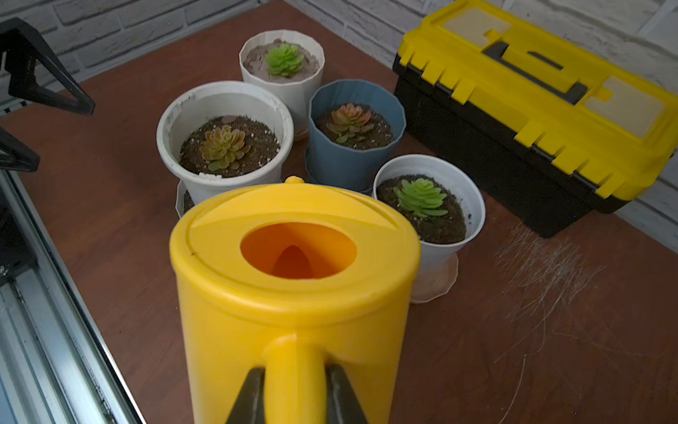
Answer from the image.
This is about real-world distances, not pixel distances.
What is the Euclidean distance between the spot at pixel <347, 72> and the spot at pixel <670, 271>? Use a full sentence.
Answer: From the spot at pixel <347, 72> to the spot at pixel <670, 271> it is 60.4 cm.
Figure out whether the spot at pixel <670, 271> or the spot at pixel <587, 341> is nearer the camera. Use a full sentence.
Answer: Out of the spot at pixel <587, 341> and the spot at pixel <670, 271>, closest to the camera is the spot at pixel <587, 341>.
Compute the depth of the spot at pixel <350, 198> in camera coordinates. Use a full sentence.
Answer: The distance between the camera and the spot at pixel <350, 198> comes out to 13.5 cm.
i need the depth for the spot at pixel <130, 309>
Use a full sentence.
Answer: The spot at pixel <130, 309> lies at roughly 38.2 cm from the camera.
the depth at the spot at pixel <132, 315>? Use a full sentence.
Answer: The spot at pixel <132, 315> sits 37.9 cm from the camera.
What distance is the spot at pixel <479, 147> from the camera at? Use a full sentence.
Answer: The distance from the camera to the spot at pixel <479, 147> is 53.3 cm.
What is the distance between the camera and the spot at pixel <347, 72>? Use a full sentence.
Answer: The distance between the camera and the spot at pixel <347, 72> comes out to 68.9 cm.
